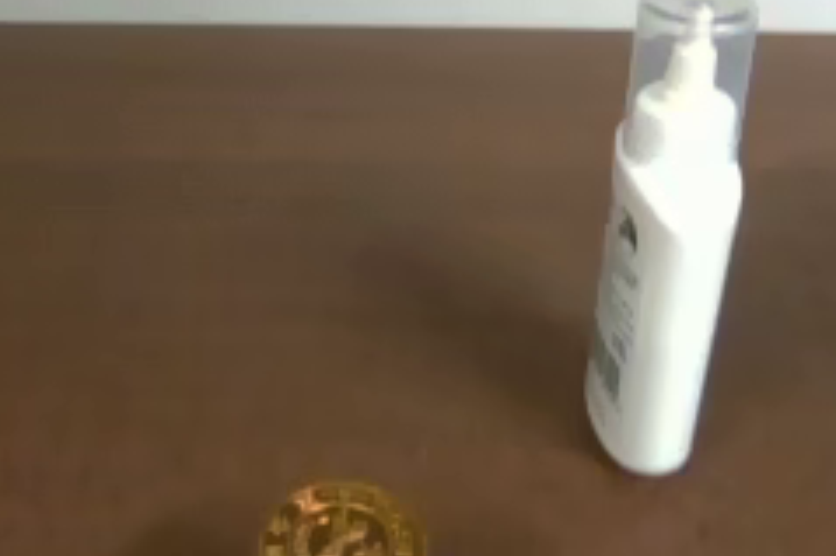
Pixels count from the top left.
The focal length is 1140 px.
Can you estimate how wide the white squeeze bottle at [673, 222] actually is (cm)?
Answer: Best guess: 3.2 cm.
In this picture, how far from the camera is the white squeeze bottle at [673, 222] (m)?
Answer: Close to 0.296 m.
